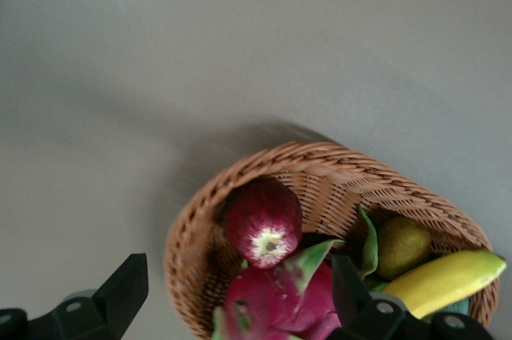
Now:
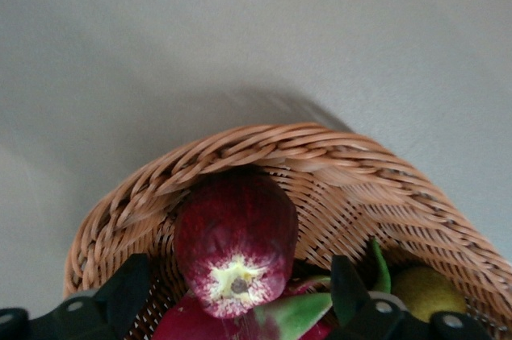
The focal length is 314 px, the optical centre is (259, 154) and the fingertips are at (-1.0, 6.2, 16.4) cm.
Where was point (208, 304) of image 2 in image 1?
[255, 261]
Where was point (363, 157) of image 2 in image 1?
[328, 154]
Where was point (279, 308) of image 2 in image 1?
[299, 258]
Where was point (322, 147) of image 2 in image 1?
[301, 154]
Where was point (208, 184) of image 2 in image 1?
[238, 193]
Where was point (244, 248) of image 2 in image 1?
[268, 223]
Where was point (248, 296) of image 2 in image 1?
[277, 250]
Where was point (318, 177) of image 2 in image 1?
[308, 172]
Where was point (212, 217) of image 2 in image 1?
[245, 210]
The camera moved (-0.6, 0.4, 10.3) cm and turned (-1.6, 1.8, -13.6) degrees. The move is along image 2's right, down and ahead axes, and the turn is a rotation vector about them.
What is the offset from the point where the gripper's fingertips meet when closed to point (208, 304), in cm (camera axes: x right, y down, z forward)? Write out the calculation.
Same point in image 1: (255, 261)
Lens distortion: small
Corrected for the turn = (255, 261) rotated by (1.6, -1.8, 13.6) degrees = (221, 247)
Shift in y = 247 - 304 = -57 px
Pixels from centre = 247 - 154 = 93 px
Depth = (focal length * move down - pixels from centre * move ahead) / shift = (314 * 0.4 - 93 * 10.3) / (-57) = (125.6 - 957.9) / (-57) = -832.3 / (-57) = 14.6 cm
Right of the camera = (x - centre x) * depth / focal length = (208 - 259) * 14.6 / 314 = -2.4 cm
Down from the camera = (y - centre y) * depth / focal length = (304 - 154) * 14.6 / 314 = 7.0 cm
Offset = (right, down, depth) - fingertips = (-2.4, 7.0, 14.6) - (-1.0, 6.2, 16.4) = (-1.4, 0.8, -1.8) cm
Is that point where the fingertips would close? yes
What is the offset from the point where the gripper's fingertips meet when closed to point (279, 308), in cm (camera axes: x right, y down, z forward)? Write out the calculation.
Same point in image 1: (299, 258)
Lens distortion: small
Corrected for the turn = (299, 258) rotated by (1.6, -1.8, 13.6) degrees = (265, 253)
Shift in y = 253 - 308 = -55 px
Pixels from centre = 253 - 154 = 99 px
Depth = (focal length * move down - pixels from centre * move ahead) / shift = (314 * 0.4 - 99 * 10.3) / (-55) = (125.6 - 1019.7) / (-55) = -894.1 / (-55) = 16.3 cm
Right of the camera = (x - centre x) * depth / focal length = (279 - 259) * 16.3 / 314 = 1.0 cm
Down from the camera = (y - centre y) * depth / focal length = (308 - 154) * 16.3 / 314 = 8.0 cm
Offset = (right, down, depth) - fingertips = (1.0, 8.0, 16.3) - (-1.0, 6.2, 16.4) = (2.0, 1.8, -0.1) cm
Is that point where the fingertips would close? no
